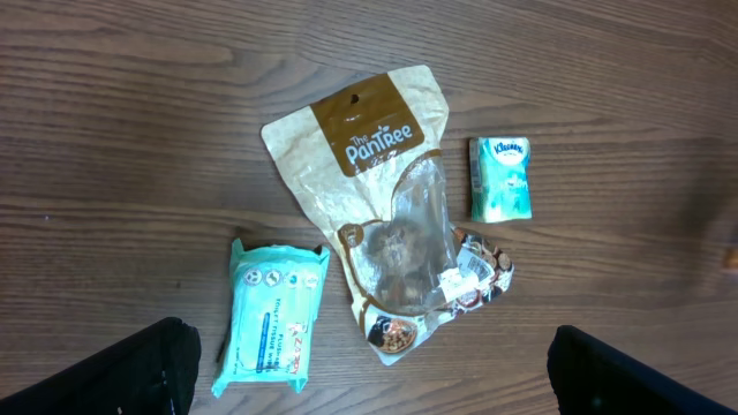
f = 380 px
Gripper yanks the teal wipes pack at <278, 272> sideways, camera view: which way does it go, right or left?
right
After swapping the packet at <498, 153> with the teal wipes pack at <278, 272>, is the packet at <498, 153> on the right or left side of the teal wipes pack at <278, 272>, as seen by the camera?
left
If a marble started at the packet at <498, 153> and rolled straight toward the right edge of the photo, would it cross the photo's centre line?
no
